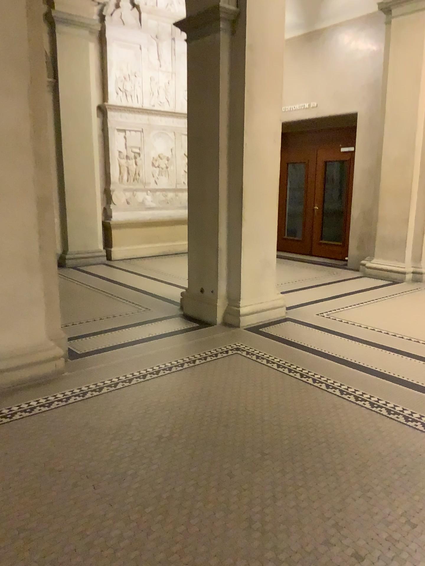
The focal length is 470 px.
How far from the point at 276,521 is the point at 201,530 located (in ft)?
1.13

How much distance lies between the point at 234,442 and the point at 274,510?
0.62 m

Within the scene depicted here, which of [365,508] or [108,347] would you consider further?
[108,347]

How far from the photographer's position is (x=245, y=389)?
11.5 ft

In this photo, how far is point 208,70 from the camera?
4672 mm

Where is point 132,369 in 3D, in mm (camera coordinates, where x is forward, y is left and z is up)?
(3812, 637, -749)

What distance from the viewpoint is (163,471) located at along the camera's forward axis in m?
2.49

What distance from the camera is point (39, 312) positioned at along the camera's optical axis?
3.71 meters

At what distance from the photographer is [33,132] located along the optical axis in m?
3.48

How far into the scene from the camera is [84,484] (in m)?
2.37

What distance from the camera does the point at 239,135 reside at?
4773 mm

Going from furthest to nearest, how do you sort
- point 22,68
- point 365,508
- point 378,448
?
point 22,68 → point 378,448 → point 365,508

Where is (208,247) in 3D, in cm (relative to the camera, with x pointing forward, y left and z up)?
(498, 4, 31)

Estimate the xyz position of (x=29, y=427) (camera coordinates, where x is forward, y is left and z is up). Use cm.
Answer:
(292, 113, -93)

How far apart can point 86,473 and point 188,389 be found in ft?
3.78

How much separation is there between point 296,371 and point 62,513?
7.13 feet

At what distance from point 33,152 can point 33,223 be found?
52 cm

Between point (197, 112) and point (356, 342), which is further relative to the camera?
point (197, 112)

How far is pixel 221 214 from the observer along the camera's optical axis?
491 centimetres

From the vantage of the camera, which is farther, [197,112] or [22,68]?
[197,112]

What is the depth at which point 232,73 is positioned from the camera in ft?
15.3

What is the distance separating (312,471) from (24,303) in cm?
242

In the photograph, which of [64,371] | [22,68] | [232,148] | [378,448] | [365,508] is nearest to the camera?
[365,508]
